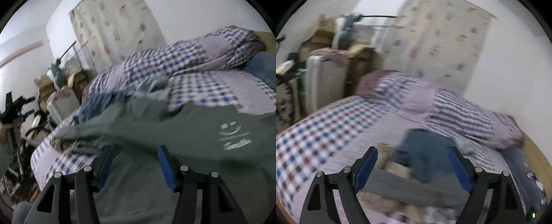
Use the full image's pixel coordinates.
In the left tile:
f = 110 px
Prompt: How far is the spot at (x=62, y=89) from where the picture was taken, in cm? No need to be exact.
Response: Maybe 118 centimeters.

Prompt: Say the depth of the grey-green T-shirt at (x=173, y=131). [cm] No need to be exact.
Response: Depth: 26 centimeters.

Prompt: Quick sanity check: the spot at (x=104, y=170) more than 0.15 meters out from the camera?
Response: no

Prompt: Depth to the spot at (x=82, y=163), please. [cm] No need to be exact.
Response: The camera is 28 centimeters from the spot at (x=82, y=163).

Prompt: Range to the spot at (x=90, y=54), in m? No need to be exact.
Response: Roughly 1.38 meters.

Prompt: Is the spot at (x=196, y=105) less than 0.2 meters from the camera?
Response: no

